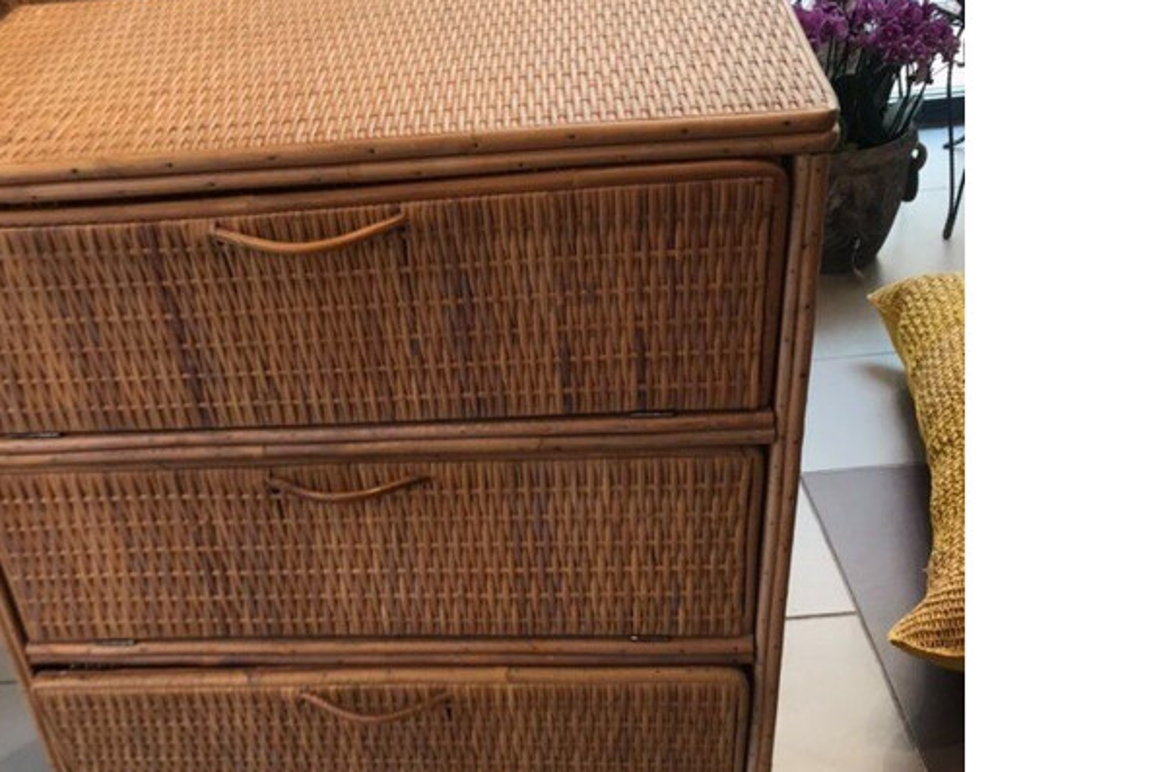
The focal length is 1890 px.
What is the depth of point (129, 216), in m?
1.44
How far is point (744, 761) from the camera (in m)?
1.64
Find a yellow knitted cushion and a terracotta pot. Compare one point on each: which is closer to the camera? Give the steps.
Yellow knitted cushion: at (942, 439), depth ≈ 210.4 cm
Terracotta pot: at (866, 200), depth ≈ 251.3 cm
Depths: 210.4 < 251.3
Closer: yellow knitted cushion
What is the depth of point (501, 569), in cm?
156.9
